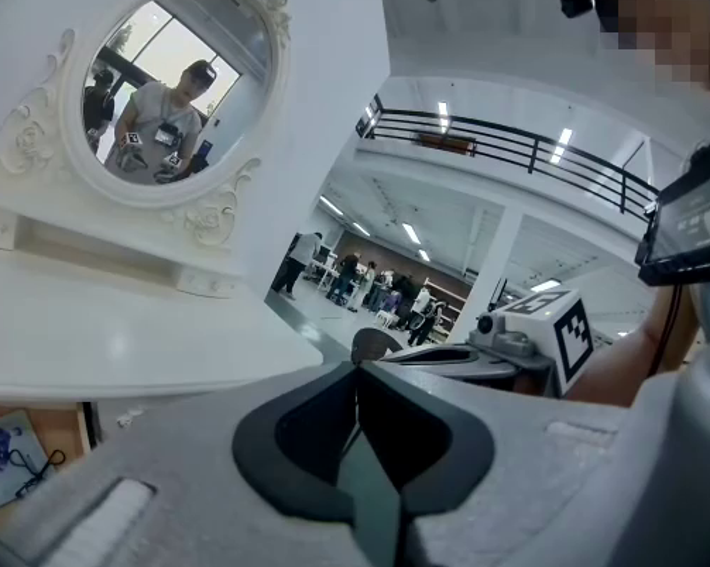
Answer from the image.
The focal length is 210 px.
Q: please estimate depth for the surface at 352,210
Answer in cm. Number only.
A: 424.8
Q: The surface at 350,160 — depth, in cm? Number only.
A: 303.7
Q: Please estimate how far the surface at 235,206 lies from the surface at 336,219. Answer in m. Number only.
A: 3.999
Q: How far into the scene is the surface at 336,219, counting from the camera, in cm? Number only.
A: 441.2
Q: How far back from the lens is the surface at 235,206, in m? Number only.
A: 0.580
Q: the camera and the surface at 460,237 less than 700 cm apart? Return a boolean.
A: true
